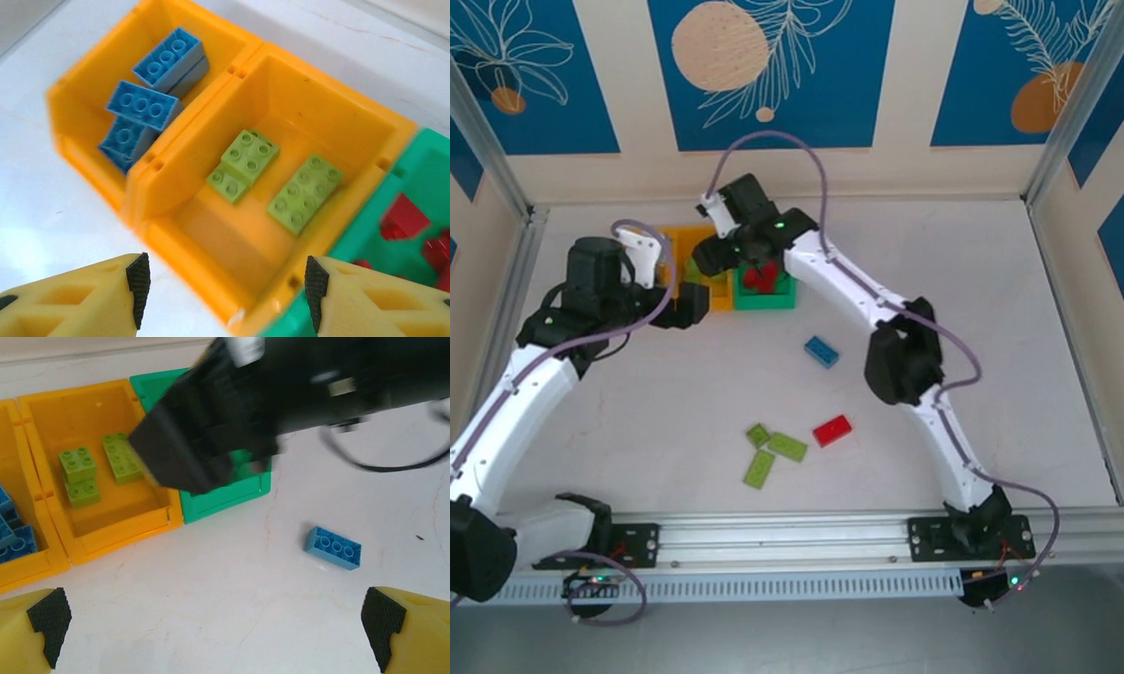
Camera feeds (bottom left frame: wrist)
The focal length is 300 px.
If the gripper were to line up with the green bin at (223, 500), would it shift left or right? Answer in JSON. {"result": "right"}
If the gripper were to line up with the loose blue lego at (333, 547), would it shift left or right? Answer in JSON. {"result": "right"}
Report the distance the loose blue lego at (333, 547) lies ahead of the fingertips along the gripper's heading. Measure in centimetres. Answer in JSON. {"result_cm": 23.3}
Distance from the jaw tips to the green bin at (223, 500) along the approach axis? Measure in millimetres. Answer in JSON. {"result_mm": 240}
